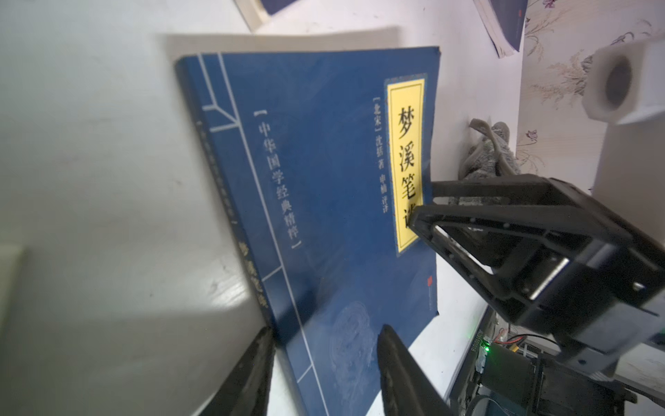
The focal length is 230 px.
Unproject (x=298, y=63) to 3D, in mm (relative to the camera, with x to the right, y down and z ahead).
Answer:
(-11, -48, 85)

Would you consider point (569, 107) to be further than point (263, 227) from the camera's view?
Yes

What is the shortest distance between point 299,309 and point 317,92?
0.284ft

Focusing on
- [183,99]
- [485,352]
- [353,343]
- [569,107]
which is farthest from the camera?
[569,107]

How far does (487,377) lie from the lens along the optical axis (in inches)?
13.81

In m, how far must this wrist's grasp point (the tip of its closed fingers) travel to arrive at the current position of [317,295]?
0.020

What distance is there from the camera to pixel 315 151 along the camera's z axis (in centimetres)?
9.5

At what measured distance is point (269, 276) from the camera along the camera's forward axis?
0.093 meters

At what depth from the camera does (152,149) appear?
6.6 cm

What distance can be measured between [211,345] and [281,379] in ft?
0.140

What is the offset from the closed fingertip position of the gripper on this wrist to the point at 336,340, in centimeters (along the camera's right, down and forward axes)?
(0.3, 1.8, 3.0)

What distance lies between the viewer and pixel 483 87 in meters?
0.272

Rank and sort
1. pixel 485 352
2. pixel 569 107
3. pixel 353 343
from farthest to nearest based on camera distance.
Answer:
pixel 569 107, pixel 485 352, pixel 353 343

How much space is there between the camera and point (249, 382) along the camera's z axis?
6.6 centimetres

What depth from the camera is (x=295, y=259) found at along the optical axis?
100 mm

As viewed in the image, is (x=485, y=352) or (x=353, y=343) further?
(x=485, y=352)

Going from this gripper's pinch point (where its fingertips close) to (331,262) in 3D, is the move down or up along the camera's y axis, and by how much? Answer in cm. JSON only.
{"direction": "up", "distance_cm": 2.4}

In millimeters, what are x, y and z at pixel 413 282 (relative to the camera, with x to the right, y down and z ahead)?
(62, 54, 173)

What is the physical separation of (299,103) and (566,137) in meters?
0.622

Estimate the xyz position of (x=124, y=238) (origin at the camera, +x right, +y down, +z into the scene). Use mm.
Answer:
(-57, 9, 65)

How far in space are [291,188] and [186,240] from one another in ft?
0.128

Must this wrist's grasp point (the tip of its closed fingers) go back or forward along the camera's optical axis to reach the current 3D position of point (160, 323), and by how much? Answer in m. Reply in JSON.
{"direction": "back", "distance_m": 0.022}

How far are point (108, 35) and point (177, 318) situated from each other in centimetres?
7.7

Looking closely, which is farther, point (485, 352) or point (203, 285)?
point (485, 352)

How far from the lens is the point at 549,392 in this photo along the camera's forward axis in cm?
30.4

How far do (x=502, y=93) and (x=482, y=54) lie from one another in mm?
113

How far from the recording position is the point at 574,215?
0.375 ft
